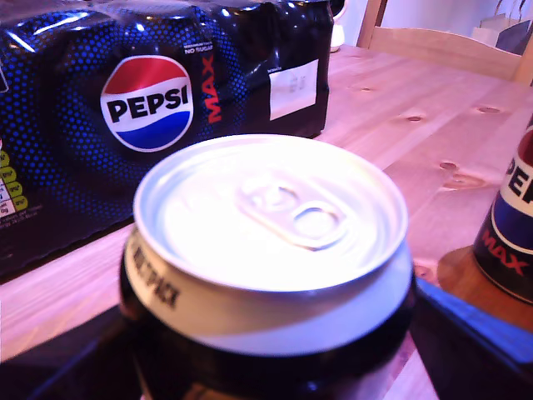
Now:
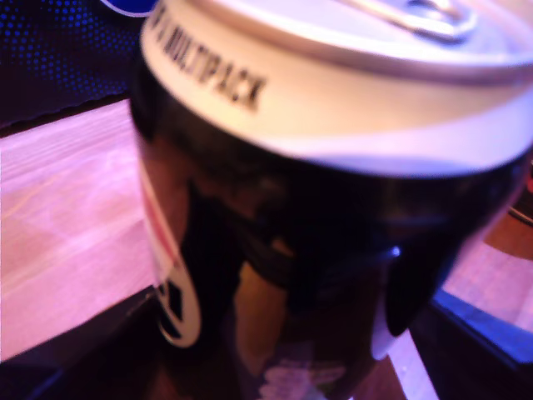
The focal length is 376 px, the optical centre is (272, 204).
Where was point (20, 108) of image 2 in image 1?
[56, 240]
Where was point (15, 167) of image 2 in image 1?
[52, 294]
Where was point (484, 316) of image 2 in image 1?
on the gripper
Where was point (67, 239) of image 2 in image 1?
hidden
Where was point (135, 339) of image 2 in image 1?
on the gripper
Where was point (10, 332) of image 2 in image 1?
out of view
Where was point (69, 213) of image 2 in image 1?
hidden
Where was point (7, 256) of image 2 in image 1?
hidden
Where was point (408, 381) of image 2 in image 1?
out of view
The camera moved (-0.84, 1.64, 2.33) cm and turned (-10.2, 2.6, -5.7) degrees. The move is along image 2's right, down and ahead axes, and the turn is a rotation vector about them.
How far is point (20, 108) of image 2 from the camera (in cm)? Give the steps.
In image 1: (56, 240)
Lens distortion: small
With the camera's turn undone = (56, 240) rotated by (10.2, -2.6, 5.7) degrees = (33, 150)
Parallax in y = 150 − 108 = 42 px
Pixels from centre = 150 − 204 = -54 px
Depth = (focal length × move down − pixels from centre × move ahead) ÷ parallax = (376 × 1.64 − (-54) × 2.33) ÷ 42 = (616.64 − (-125.82)) ÷ 42 = 742.46 ÷ 42 = 17.7 cm
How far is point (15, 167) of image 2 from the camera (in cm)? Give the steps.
In image 1: (52, 294)
Lens distortion: small
With the camera's turn undone = (52, 294) rotated by (10.2, -2.6, 5.7) degrees = (29, 204)
Parallax in y = 204 − 167 = 37 px
Pixels from centre = 204 − 204 = 0 px
Depth = (focal length × move down − pixels from centre × move ahead) ÷ parallax = (376 × 1.64 − 0 × 2.33) ÷ 37 = (616.64 − 0) ÷ 37 = 616.64 ÷ 37 = 16.7 cm
